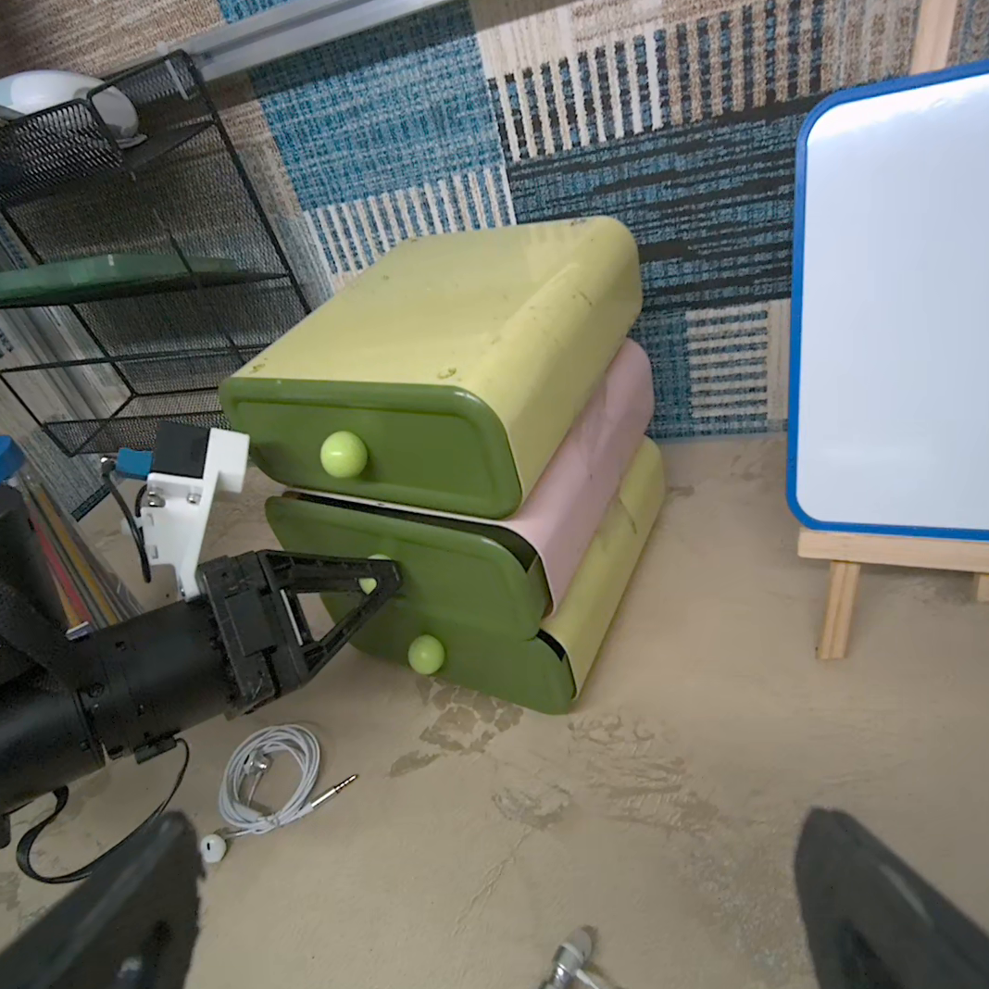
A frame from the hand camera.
The separation between the fingertips and the green drawer at (471,572) measures 26 centimeters.
With respect to the fingers, the top drawer at (416,398) is located on the left.
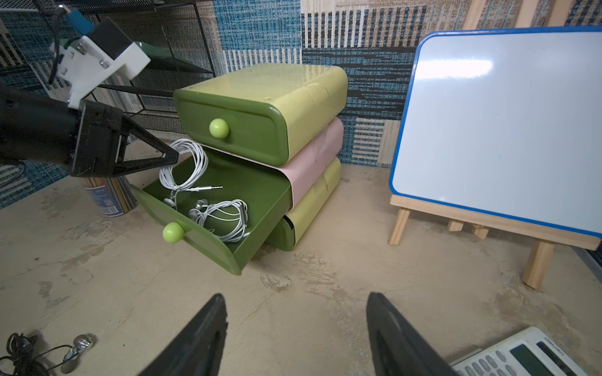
The separation between the fingertips and the top drawer at (272,105) measures 19 centimeters.
With respect to the fingers, the light-green knob at (218,126) is located on the left.
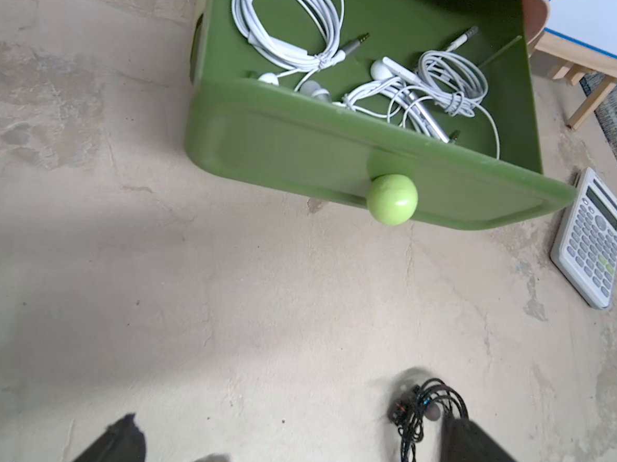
The separation between the fingertips and the calculator measures 44 centimeters.
With respect to the fingers, the light-green knob is located on the right.
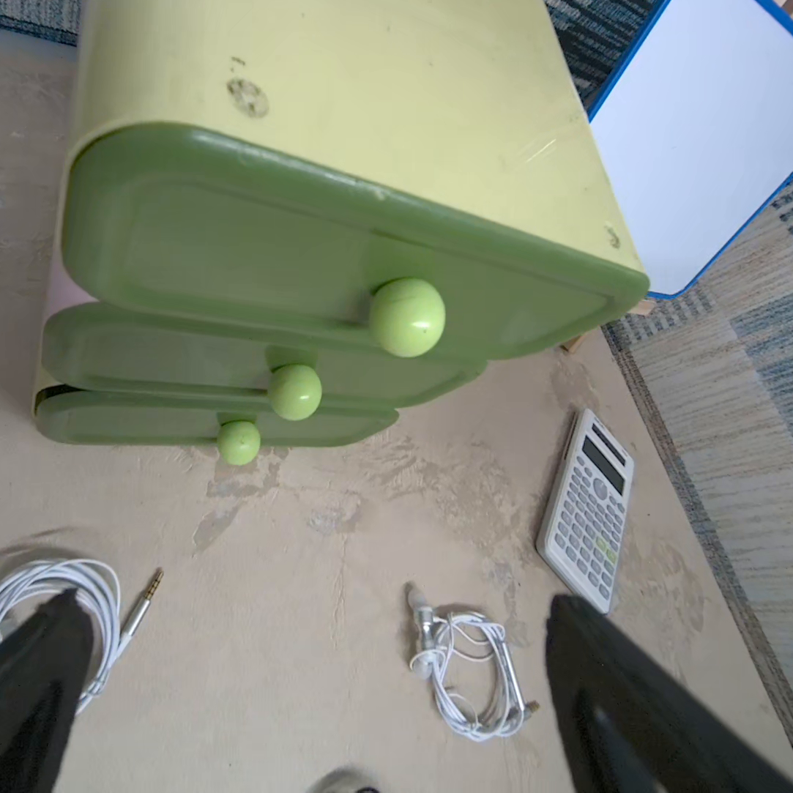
The separation between the fingertips and the green knob at (406,309) measures 8 centimeters.
With respect to the fingers, the calculator is located on the right.
